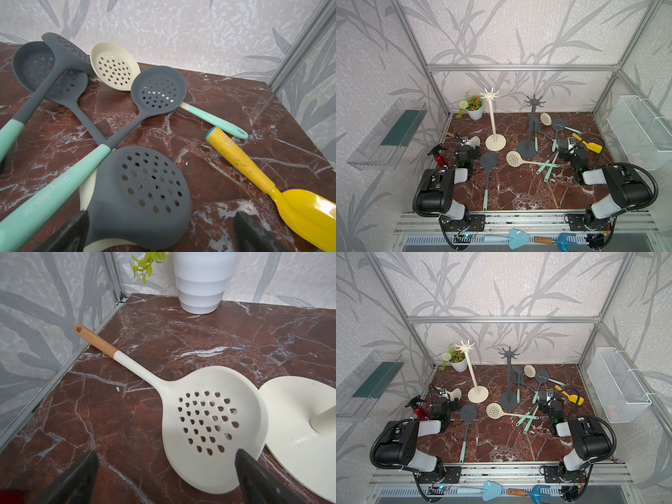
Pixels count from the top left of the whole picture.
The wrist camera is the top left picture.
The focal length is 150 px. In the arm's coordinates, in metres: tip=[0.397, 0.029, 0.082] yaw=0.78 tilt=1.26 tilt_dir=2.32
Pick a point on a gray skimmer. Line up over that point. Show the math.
Gray skimmer: at (141, 183)
Where the gripper would land: (156, 230)
Error right in the image ≈ -0.016 m
Error up in the image ≈ 0.034 m
Image right, in the arm's axes = (cos(yaw), sin(yaw)) = (cos(0.78), sin(0.78)) = (0.711, 0.703)
Image up, in the arm's axes = (-sin(yaw), cos(yaw)) = (-0.703, 0.711)
Move = error right × image right + error up × image up = -0.016 × (0.711, 0.703) + 0.034 × (-0.703, 0.711) = (-0.035, 0.013) m
Target = tip + move = (0.397, 0.029) + (-0.035, 0.013) = (0.362, 0.042) m
Distance to move = √((-0.035)² + 0.013²) = 0.037 m
Lined up already (within 0.02 m)? 0.037 ≥ 0.02, so no
